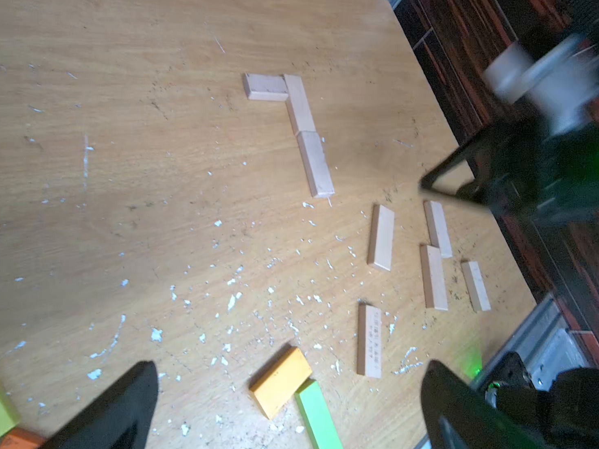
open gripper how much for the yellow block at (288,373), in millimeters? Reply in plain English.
Side to side, the width of the yellow block at (288,373) is about 34 millimeters.
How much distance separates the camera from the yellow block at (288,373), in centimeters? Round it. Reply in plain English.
From the viewpoint of this photo, the yellow block at (288,373) is 27 centimeters away.
